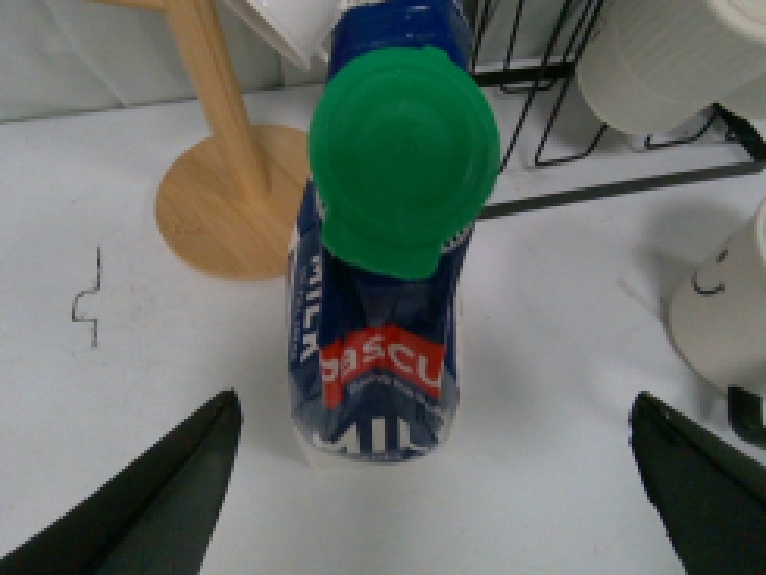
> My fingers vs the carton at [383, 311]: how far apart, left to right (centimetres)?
left 1 centimetre
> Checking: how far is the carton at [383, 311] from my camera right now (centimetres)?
approx. 9 centimetres
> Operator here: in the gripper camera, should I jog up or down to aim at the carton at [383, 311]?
up
